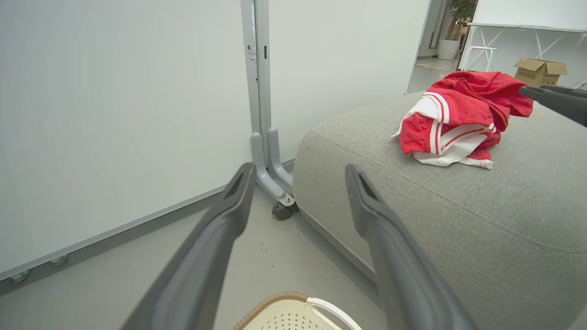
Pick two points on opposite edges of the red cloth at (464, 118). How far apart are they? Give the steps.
Physical size ≈ 15.7 cm
Edge pixels: (426, 90), (498, 143)
Size in pixels = √((498 - 426)² + (143 - 90)²) = 89 px
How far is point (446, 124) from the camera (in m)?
0.38
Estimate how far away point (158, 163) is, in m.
0.60
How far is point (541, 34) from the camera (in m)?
2.65
